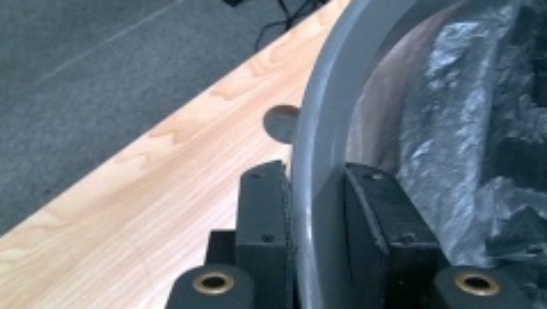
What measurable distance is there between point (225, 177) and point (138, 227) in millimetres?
88

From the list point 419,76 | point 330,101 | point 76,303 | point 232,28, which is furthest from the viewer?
point 232,28

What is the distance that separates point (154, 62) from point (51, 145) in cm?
37.5

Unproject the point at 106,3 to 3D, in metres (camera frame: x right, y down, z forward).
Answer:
(-0.510, -0.459, 1.527)

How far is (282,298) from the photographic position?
76mm

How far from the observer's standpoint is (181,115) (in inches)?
18.82

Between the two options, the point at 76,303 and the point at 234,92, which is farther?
the point at 234,92

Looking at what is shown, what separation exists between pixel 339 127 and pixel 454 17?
9.7 cm

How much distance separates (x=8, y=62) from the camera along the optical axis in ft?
4.380

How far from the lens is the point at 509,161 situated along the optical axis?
0.704ft

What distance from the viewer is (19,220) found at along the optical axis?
1.077 metres

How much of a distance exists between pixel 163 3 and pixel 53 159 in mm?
641

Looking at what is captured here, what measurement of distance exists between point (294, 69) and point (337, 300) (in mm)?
464

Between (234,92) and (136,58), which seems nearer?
(234,92)

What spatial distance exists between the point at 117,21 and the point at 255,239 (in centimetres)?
153.6

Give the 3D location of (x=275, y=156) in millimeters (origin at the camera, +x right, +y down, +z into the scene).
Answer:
(2, 3, 468)

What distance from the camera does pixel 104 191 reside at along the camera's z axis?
1.371ft

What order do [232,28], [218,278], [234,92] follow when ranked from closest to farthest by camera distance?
[218,278] → [234,92] → [232,28]

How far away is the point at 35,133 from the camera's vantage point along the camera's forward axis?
1215 millimetres

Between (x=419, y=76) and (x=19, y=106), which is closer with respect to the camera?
(x=419, y=76)

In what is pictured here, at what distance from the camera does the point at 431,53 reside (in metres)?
0.183

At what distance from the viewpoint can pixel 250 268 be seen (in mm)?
76

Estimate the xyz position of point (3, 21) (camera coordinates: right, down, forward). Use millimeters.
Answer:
(-773, -379, 1424)
